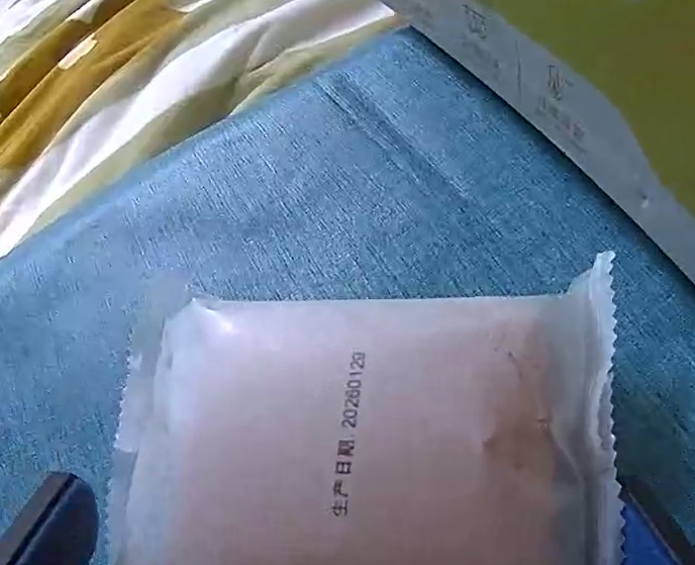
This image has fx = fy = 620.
Operator: Which is more close to camera, the surface at <127, 15> or the surface at <633, 553>?
Robot: The nearer one is the surface at <633, 553>.
Operator: How far off is the surface at <622, 495> from whoever took this picture? [inches]
Robot: It's 3.9 inches away.
Operator: Range to the surface at <359, 528>? [inches]
Robot: It's roughly 4.0 inches from the lens.
Operator: Calculate the distance from the surface at <633, 553> to the surface at <622, 495>. [inches]
Robot: Just about 0.5 inches.
Operator: How far does the surface at <200, 159> lie from the point of view of this shot? [inches]
Robot: Depth: 8.0 inches.
